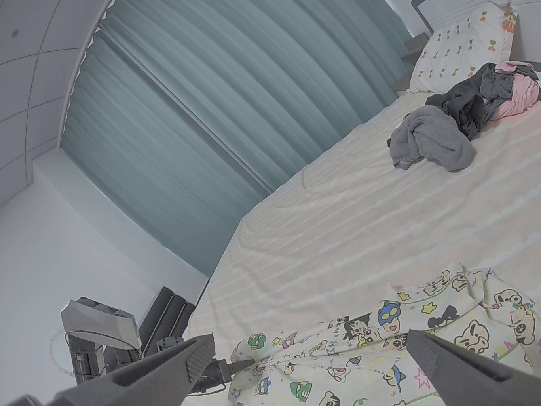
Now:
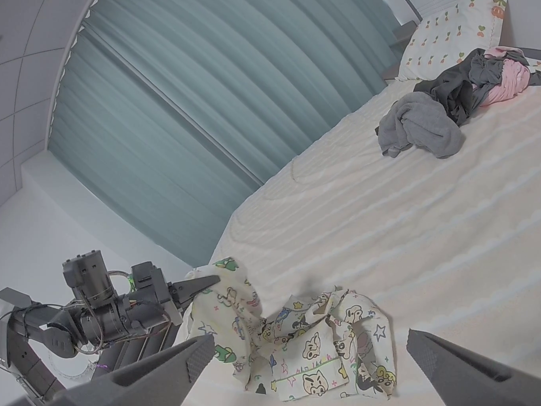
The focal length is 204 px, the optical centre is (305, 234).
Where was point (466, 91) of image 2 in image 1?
[477, 105]
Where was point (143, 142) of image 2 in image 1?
[156, 145]
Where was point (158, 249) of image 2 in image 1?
[165, 251]
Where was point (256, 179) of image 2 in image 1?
[266, 186]
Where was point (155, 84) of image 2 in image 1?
[169, 88]
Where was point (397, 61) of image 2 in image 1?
[408, 73]
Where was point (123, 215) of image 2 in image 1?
[132, 216]
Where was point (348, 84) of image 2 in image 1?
[360, 95]
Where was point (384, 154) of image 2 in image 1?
[396, 166]
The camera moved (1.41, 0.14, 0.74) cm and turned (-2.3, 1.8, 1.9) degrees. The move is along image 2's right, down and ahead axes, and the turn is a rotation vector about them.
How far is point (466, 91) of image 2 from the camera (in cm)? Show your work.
Same point in image 1: (477, 105)
Lens distortion: too large to triangulate
Depth by eye ≈ 34.2 cm
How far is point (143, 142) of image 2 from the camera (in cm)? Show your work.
Same point in image 1: (156, 145)
Lens distortion: too large to triangulate
Depth by eye ≈ 149.4 cm
